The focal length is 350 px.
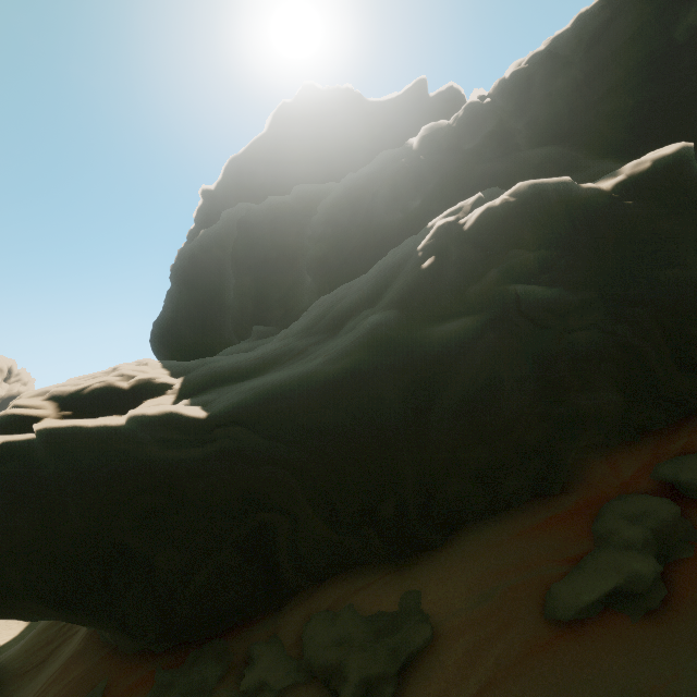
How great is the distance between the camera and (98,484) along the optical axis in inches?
385

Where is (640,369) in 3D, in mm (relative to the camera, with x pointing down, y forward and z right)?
(617, 10117, 8489)

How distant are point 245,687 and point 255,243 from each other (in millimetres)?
25280

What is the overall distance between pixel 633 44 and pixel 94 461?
28.7 meters

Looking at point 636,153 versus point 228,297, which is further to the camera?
point 228,297

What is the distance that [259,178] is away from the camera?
4559cm

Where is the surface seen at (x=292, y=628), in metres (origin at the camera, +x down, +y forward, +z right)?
(8.05, 10.00, -1.61)

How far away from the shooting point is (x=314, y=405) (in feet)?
28.3

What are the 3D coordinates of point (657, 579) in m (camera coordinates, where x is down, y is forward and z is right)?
(4.70, 7.08, 6.27)

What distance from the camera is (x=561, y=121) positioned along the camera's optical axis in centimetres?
1995

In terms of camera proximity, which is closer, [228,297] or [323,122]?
[228,297]

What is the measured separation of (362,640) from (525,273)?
10.5 m

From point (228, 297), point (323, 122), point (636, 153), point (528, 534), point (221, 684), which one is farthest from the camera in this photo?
point (323, 122)

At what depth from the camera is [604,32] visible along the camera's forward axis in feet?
57.2

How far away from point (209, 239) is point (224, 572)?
2540 cm

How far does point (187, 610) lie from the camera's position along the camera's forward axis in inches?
396

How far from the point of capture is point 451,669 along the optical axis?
685 cm

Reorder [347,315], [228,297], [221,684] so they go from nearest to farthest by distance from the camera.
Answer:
[221,684]
[347,315]
[228,297]

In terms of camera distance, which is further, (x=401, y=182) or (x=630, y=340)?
(x=401, y=182)

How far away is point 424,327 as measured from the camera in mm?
10445

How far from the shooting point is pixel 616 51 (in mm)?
17578

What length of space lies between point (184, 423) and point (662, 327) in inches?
507

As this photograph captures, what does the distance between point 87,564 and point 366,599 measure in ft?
26.3
